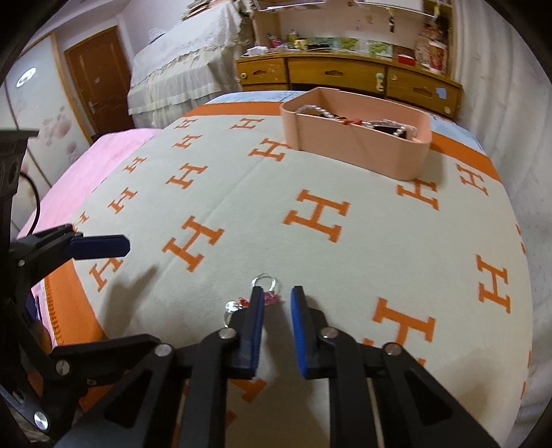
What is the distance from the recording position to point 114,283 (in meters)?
0.15

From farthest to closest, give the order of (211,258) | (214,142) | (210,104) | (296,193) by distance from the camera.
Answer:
(210,104) > (214,142) > (296,193) > (211,258)

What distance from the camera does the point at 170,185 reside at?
0.23 meters

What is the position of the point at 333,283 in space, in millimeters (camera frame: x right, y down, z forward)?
(36, 30, 132)

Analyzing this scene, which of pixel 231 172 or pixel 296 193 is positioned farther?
pixel 231 172

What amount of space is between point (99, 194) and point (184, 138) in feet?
0.62

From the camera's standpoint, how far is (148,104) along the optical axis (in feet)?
4.43

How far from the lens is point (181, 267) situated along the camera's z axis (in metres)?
0.15

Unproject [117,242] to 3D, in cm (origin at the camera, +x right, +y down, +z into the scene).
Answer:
(-12.7, 0.4, 13.3)

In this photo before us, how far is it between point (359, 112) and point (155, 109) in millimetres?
1837

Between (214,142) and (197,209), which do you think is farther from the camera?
(214,142)

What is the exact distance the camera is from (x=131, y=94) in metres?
1.42

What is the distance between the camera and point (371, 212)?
162 millimetres

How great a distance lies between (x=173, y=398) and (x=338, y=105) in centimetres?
36.4

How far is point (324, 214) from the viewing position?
168 mm

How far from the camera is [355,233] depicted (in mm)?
152

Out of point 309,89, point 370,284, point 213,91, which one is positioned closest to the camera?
point 370,284

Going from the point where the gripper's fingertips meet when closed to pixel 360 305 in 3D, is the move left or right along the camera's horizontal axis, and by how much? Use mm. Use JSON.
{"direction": "right", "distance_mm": 51}

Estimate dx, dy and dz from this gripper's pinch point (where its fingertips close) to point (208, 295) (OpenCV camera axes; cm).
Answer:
(-4.9, 0.4, 0.9)

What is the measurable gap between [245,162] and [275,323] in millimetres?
182

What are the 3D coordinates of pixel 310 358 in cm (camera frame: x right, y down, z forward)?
(1.3, 4.6, 6.9)

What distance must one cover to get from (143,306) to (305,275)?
0.13 metres

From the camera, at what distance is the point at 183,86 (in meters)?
1.07

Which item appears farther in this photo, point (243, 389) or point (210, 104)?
point (210, 104)

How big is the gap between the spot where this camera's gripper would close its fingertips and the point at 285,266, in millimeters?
23

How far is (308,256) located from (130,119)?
3.18 m

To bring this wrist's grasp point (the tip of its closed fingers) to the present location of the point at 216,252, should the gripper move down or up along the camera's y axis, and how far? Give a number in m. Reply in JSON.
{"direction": "up", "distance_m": 0.025}
